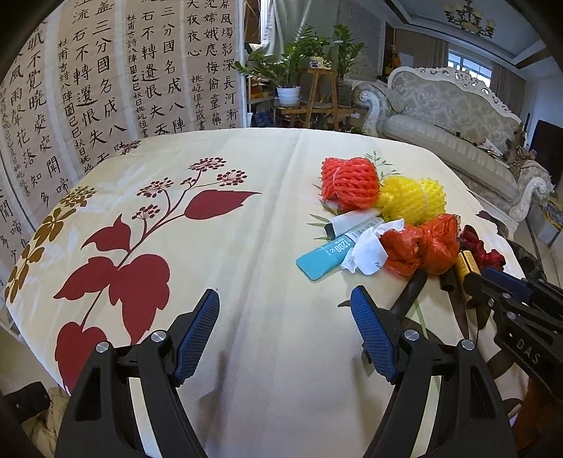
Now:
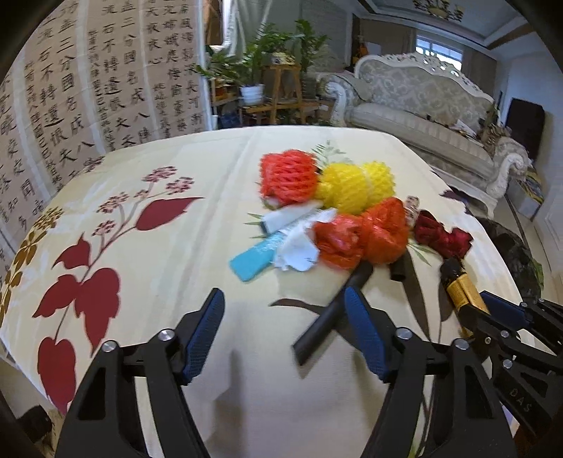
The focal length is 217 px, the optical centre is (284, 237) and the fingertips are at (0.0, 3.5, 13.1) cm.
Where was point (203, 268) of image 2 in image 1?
[268, 265]
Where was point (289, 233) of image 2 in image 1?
[358, 238]
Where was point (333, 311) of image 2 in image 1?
[396, 314]
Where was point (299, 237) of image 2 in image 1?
[371, 242]
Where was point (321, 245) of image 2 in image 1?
[387, 252]
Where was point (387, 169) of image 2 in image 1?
[440, 187]
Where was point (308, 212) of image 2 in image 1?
[368, 220]
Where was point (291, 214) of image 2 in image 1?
[354, 219]
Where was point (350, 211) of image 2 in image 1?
[410, 223]
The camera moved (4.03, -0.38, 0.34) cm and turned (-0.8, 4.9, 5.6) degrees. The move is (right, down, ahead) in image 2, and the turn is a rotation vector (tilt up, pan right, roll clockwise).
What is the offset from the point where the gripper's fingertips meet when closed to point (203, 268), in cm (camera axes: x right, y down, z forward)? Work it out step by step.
Match in image 1: (268, 265)
Lens distortion: too large to triangulate
Depth by eye ≈ 16.6 cm
Right of the camera ≈ -6.6 cm
Down from the camera ≈ 2.6 cm
From the fingertips = (right, down, depth) − fingertips = (-6.6, 2.6, 16.6) − (0.0, 3.5, 13.1) = (-6.6, -0.9, 3.5) cm
Between the fingers? no
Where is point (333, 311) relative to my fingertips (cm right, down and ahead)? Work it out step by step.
Match in image 1: (396, 314)
Lens distortion: too large to triangulate
Depth by eye ≈ 13.4 cm
Right of the camera ≈ 3.2 cm
Down from the camera ≈ 4.9 cm
From the fingertips = (right, down, depth) − fingertips = (3.2, 4.9, 13.4) − (0.0, 3.5, 13.1) = (3.2, 1.4, 0.3) cm
Between the fingers? maybe
